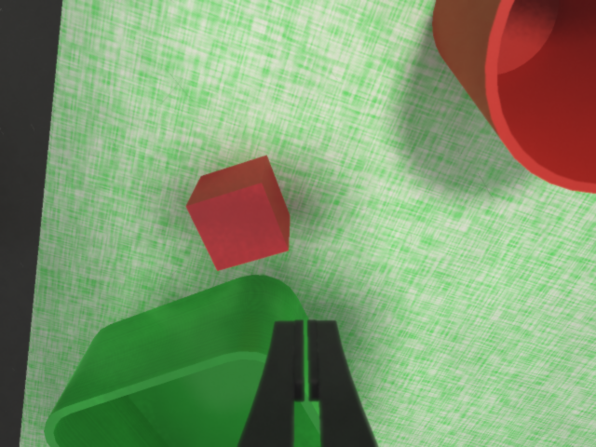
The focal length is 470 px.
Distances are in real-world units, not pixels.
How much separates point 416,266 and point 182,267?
136mm

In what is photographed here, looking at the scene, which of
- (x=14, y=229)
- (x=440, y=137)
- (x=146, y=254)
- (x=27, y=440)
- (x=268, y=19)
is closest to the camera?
(x=268, y=19)

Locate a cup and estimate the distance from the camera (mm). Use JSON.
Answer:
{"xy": [529, 78], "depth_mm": 207}

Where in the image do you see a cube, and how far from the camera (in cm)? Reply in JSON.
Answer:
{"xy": [240, 213], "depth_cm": 21.8}

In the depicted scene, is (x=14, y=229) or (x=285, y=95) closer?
(x=285, y=95)

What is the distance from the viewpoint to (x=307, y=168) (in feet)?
0.810

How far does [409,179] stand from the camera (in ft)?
0.819

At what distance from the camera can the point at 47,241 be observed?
268 mm

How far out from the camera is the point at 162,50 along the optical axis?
221 mm

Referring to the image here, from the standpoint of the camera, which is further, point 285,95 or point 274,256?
point 274,256

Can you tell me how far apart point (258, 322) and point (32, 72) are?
0.998m

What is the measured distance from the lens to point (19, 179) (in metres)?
1.108

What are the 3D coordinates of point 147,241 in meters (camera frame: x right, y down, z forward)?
(-0.085, 0.010, 0.268)

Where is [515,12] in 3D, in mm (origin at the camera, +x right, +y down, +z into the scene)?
(96, -93, 209)

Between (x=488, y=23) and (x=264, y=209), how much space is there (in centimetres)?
12.4

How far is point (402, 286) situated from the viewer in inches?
11.06

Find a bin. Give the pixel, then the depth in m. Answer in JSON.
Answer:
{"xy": [174, 354], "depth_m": 0.238}

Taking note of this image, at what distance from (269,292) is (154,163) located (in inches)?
3.66

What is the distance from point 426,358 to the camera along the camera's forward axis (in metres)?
0.307

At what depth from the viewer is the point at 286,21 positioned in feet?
0.704
